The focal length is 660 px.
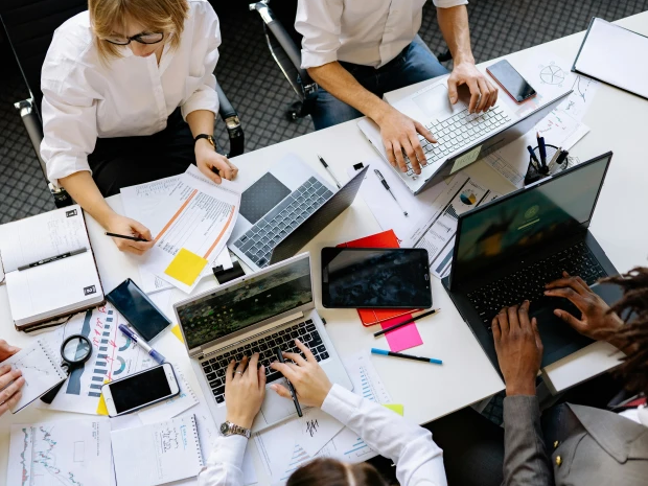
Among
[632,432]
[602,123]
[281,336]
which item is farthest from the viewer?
[602,123]

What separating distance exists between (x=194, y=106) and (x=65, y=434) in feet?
3.28

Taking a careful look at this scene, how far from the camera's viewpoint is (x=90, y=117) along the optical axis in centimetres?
179

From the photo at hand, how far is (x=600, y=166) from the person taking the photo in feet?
5.14

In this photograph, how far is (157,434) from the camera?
1.49 m

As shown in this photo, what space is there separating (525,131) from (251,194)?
2.61ft

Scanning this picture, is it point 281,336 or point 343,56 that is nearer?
point 281,336

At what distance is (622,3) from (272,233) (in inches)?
96.0

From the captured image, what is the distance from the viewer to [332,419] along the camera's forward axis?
1528 millimetres

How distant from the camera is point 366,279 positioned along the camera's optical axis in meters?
1.69

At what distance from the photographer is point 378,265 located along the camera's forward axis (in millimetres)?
1706

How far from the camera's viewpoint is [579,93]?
199cm

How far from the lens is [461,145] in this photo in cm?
187

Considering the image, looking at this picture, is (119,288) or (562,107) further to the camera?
(562,107)

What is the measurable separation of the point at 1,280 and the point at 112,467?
1.82 feet

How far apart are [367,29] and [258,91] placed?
920 mm

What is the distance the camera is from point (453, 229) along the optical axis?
5.87 feet

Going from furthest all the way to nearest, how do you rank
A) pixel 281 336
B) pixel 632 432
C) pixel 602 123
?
pixel 602 123, pixel 281 336, pixel 632 432

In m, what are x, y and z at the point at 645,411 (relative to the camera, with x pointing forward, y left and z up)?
(1.32, -0.64, -0.33)

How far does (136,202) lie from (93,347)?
412mm

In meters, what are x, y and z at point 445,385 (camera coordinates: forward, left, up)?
(1.58, -0.29, -0.34)

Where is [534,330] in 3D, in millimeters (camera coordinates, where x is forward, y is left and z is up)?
(1610, -510, -213)

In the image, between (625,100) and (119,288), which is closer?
(119,288)
